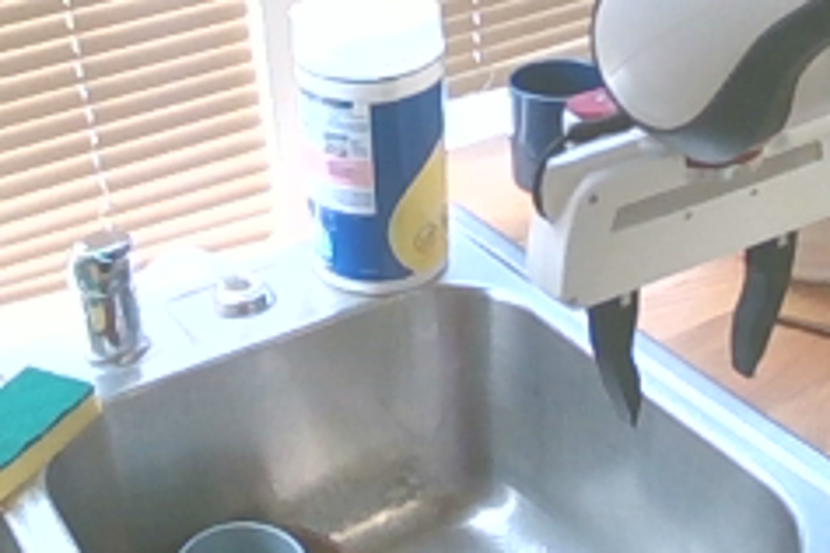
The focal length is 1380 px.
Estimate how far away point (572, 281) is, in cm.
68.4
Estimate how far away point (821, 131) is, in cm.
72.2
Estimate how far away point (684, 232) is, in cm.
71.2
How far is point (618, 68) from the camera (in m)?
0.56
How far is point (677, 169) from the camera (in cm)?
69.3
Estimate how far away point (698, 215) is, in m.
0.71
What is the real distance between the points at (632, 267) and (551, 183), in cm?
6.8
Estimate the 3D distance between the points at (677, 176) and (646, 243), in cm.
3.8
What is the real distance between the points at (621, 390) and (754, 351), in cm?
9.1
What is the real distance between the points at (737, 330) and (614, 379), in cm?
9.2
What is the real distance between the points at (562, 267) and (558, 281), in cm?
0.8
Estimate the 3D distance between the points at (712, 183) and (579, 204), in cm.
8.6
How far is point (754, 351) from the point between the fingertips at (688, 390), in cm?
4.4
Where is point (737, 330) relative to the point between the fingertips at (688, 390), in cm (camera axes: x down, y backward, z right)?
-3.2, -1.3, 3.1
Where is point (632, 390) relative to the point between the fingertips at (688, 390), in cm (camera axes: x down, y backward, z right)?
-0.9, 3.9, -3.8
